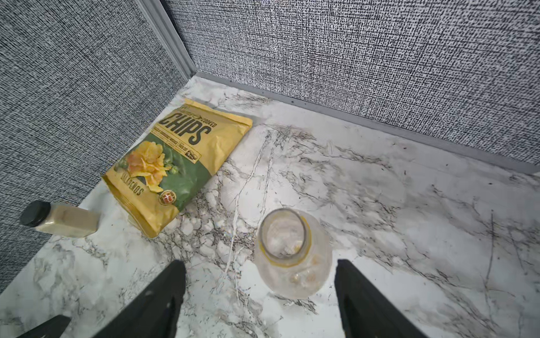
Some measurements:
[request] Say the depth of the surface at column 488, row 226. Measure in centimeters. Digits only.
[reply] 28.5
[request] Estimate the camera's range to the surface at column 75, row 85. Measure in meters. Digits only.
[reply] 0.416
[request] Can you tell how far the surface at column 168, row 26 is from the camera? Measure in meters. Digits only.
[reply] 0.508
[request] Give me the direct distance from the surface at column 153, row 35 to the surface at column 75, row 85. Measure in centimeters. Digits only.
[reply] 23.2
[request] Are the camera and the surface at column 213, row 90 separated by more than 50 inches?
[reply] no
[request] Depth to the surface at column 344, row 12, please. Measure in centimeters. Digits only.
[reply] 30.9
